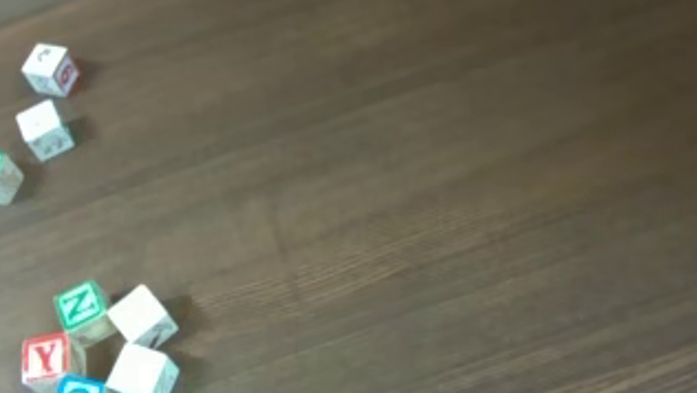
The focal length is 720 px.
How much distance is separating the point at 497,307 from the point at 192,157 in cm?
25.3

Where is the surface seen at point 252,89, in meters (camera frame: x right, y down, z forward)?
(-0.078, -0.085, 0.580)

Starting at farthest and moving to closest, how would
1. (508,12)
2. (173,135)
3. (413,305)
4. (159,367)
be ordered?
(508,12), (173,135), (413,305), (159,367)

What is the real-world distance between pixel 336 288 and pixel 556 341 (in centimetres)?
14.3

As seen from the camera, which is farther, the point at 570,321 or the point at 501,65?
the point at 501,65

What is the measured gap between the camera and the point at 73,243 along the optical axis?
516 mm

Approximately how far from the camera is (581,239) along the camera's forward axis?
19.09 inches

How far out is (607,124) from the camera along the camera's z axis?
0.532 meters

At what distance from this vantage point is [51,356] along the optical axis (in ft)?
1.434

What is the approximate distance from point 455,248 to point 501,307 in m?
0.051

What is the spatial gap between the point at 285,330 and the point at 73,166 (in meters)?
0.227

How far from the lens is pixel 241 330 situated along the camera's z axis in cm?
46.9

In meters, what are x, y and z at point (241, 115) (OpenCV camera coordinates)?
(-0.085, -0.063, 0.567)

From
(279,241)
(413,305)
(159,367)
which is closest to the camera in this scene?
(159,367)

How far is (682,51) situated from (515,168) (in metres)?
0.164

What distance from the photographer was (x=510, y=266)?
18.82 inches

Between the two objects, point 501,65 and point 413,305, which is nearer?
point 413,305

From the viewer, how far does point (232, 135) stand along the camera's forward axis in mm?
557

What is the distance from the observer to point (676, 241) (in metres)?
0.478

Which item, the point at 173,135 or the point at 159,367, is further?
the point at 173,135

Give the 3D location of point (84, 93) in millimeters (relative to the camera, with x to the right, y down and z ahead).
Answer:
(-223, -86, 596)

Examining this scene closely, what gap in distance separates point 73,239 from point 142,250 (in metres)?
0.057

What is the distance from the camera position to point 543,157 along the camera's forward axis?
1.713 ft
